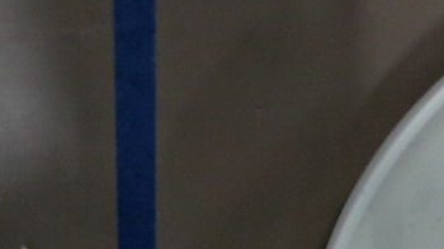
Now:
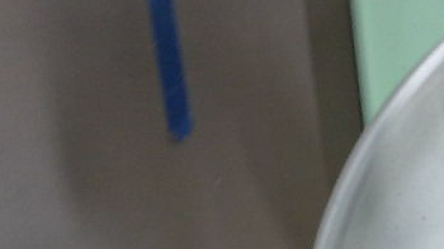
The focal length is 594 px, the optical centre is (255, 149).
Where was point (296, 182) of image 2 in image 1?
out of view
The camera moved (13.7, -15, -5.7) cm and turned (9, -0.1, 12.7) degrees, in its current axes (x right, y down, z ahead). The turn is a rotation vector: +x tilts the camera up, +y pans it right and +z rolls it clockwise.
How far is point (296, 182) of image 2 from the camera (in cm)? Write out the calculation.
Match in image 1: out of view, so can't triangulate
Depth by eye ~ 26.2 cm
